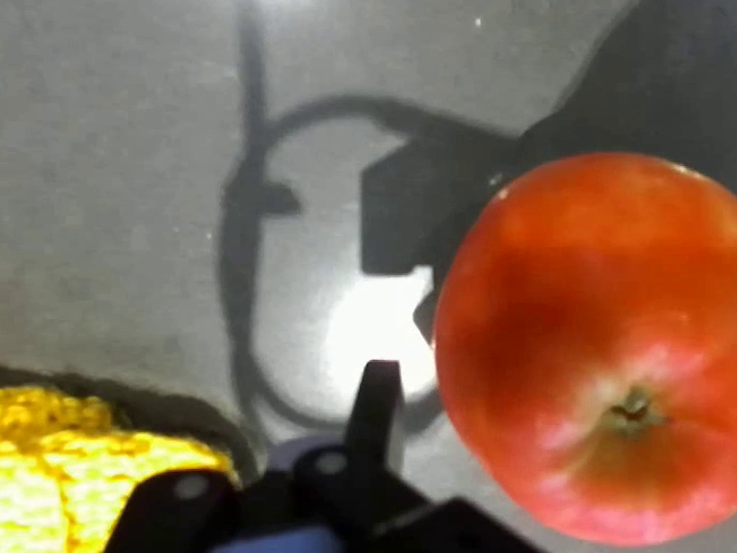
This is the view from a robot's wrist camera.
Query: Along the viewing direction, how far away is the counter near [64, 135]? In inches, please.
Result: 9.2 inches from the camera.
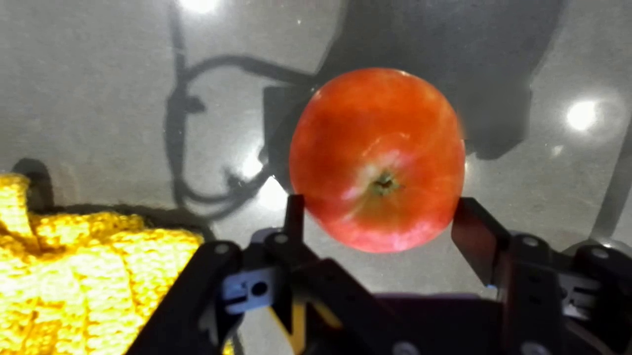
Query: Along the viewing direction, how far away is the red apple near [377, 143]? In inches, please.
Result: 5.4 inches from the camera.
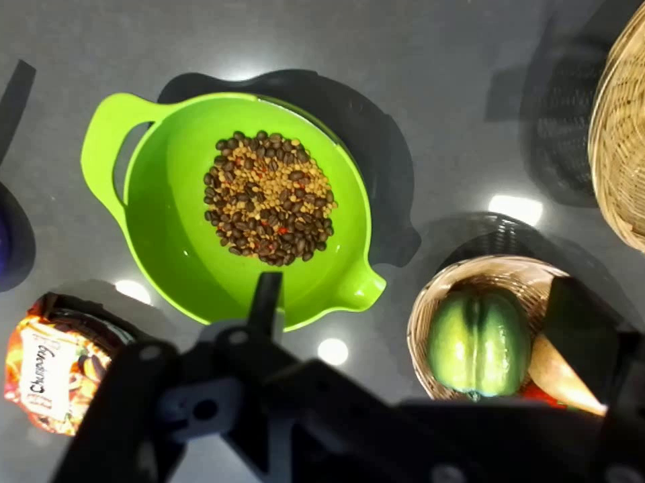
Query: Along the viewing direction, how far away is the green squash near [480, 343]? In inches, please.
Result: 14.8 inches from the camera.
